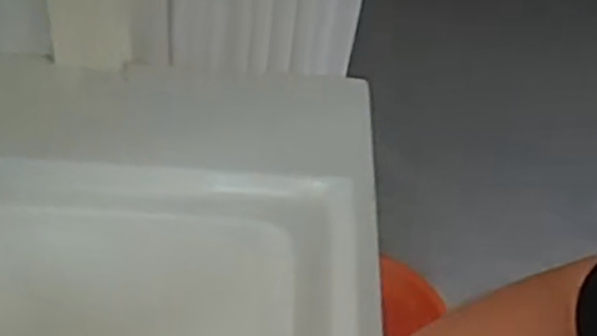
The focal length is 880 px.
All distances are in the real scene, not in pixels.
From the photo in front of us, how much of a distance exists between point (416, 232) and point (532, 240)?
347 millimetres

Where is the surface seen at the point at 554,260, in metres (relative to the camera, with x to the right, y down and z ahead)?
(0.609, 0.220, 2.078)

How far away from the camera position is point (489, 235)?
6.607 ft

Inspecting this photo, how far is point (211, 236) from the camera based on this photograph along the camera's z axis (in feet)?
2.153

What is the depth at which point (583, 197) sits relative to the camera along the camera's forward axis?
1.942 meters

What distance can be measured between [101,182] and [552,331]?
381 millimetres

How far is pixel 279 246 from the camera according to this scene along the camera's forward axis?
64.3 centimetres

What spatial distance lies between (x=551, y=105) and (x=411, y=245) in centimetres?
40.9

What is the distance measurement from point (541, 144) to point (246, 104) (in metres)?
1.257

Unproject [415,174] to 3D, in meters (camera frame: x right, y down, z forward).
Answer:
(0.233, 0.013, 1.736)

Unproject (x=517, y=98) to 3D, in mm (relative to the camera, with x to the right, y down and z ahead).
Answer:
(438, -139, 1746)

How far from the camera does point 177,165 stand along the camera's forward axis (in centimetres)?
67.7

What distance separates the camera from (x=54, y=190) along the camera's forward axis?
2.174ft

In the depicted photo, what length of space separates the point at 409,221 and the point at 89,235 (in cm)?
124.1

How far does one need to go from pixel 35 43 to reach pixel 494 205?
1.400 metres

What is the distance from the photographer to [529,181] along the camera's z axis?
1.923m

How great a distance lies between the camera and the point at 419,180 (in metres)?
1.739

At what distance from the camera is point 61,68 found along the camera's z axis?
75.3 cm
